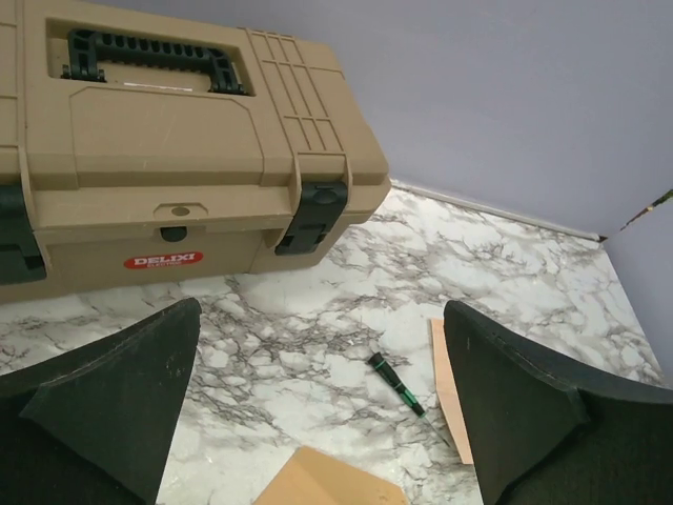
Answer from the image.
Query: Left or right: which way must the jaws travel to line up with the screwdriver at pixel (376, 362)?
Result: Right.
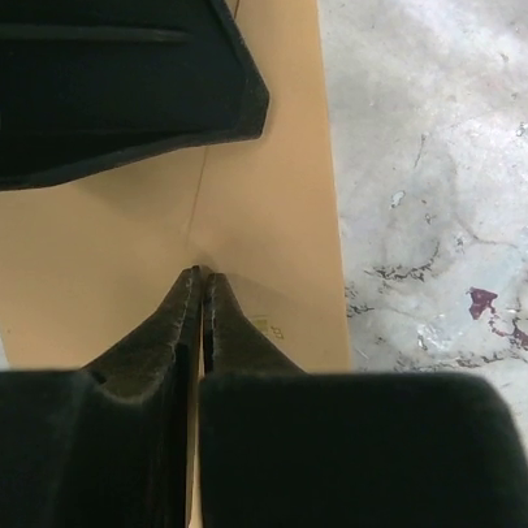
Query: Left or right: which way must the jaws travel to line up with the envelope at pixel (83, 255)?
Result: Left.
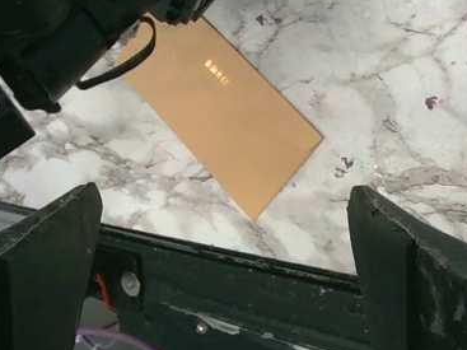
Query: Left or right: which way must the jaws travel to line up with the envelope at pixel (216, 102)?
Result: Left.
